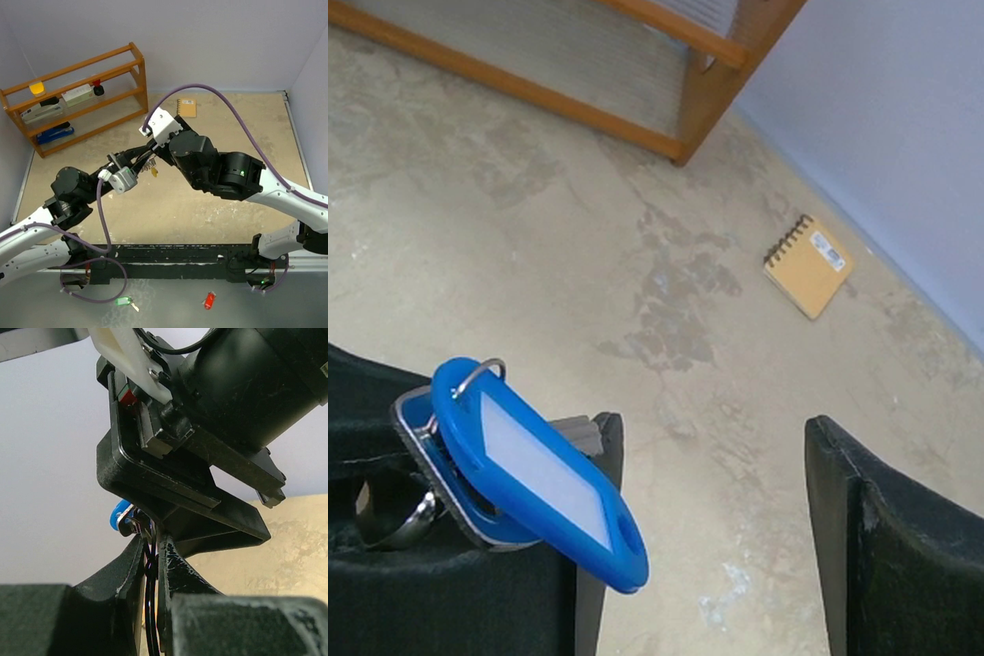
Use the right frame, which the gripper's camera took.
width of the notebook at x=809, y=267? (in millimetres) A rough figure will do.
Answer:
84 mm
